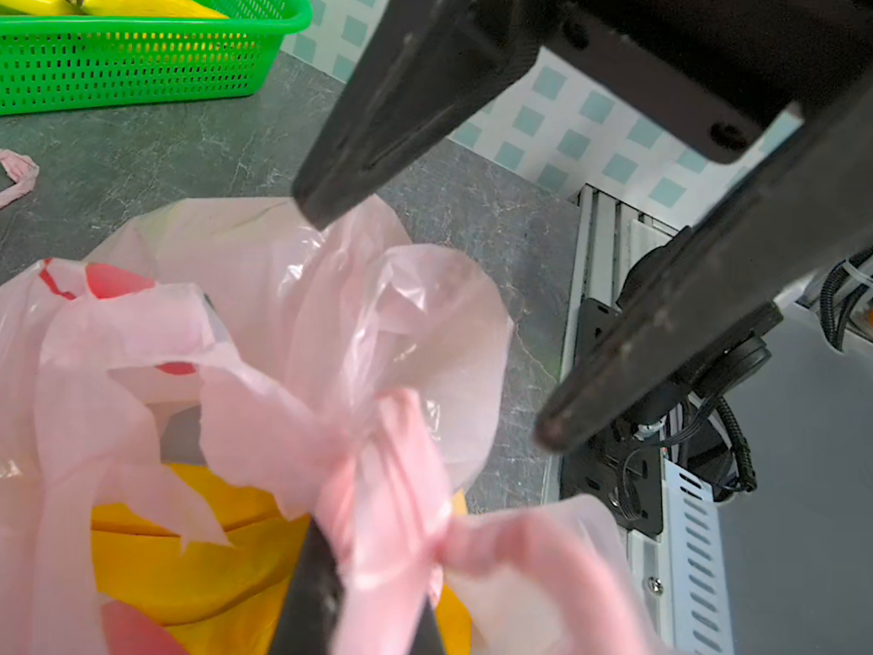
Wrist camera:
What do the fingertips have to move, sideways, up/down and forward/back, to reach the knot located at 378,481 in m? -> right by 0.004 m / up by 0.015 m / forward by 0.003 m
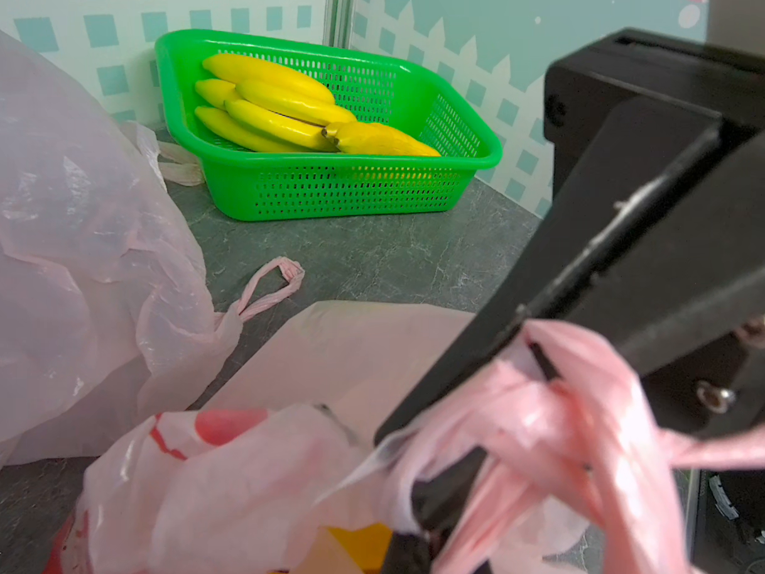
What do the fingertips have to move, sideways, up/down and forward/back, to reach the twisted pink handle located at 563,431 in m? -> right by 0.018 m / up by 0.045 m / back by 0.016 m
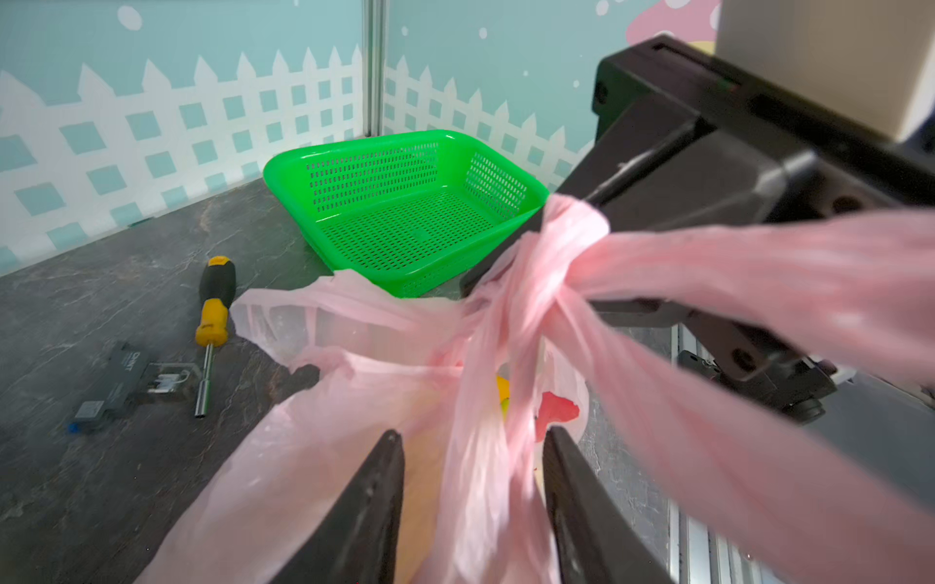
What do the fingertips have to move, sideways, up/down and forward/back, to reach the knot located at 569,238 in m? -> right by 0.024 m / up by 0.060 m / forward by 0.016 m
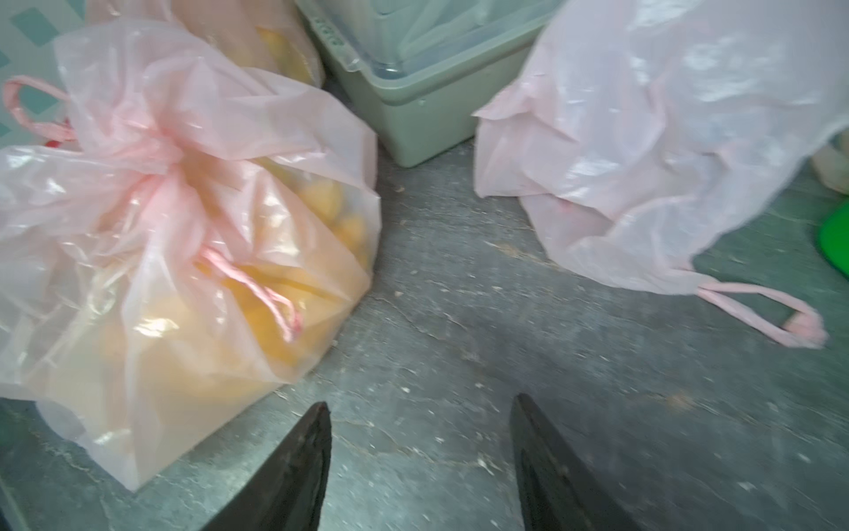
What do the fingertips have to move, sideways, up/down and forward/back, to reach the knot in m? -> left by 0.121 m / up by 0.068 m / forward by 0.079 m
